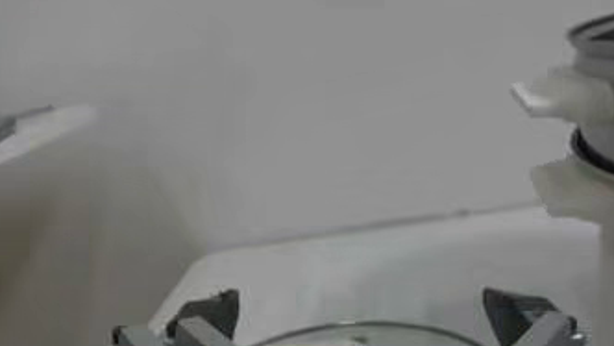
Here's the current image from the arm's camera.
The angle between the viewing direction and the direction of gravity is 76°.
